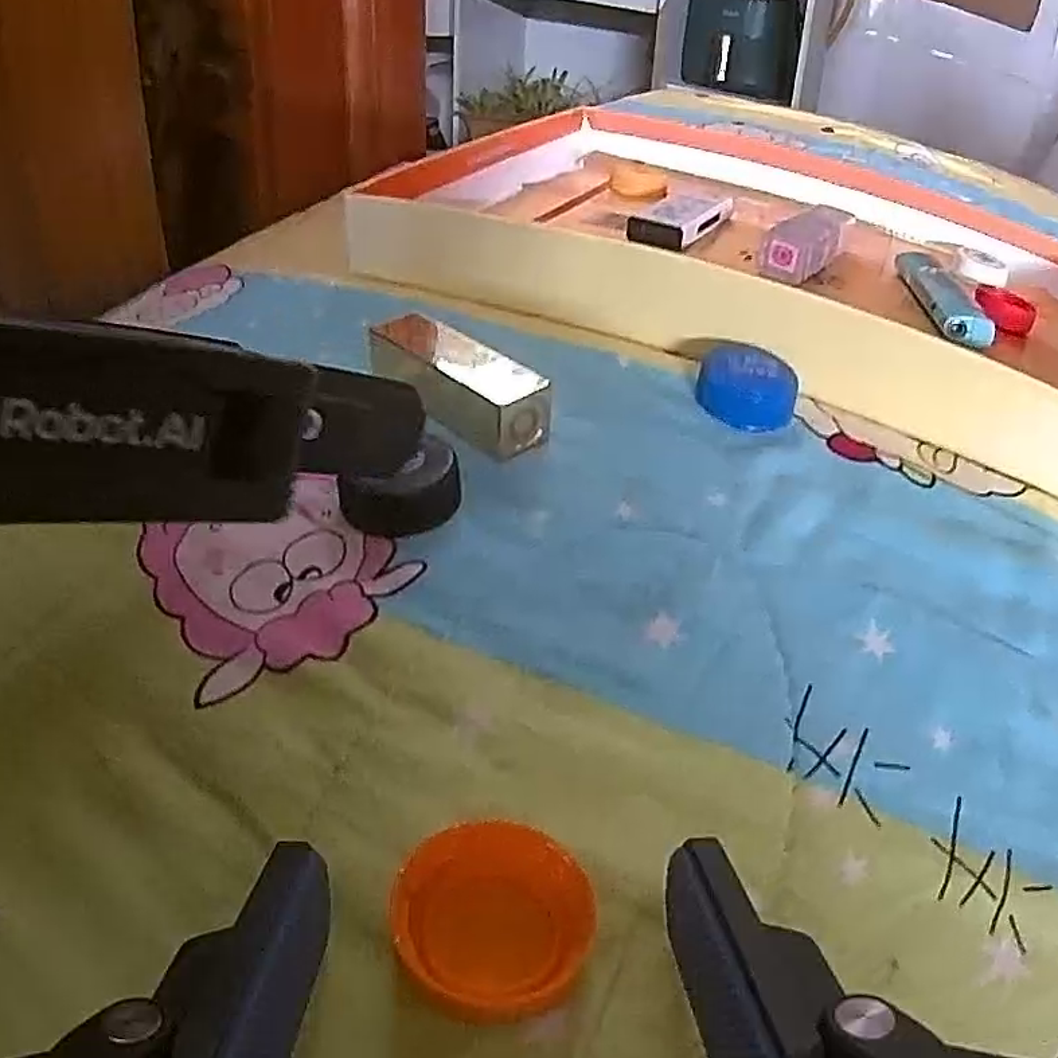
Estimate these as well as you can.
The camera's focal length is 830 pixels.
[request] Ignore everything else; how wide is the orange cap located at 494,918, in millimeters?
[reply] 31 mm
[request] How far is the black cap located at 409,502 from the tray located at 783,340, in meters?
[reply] 0.132 m
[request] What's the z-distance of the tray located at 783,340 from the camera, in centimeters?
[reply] 23.2 cm
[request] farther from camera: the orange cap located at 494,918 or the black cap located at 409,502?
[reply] The black cap
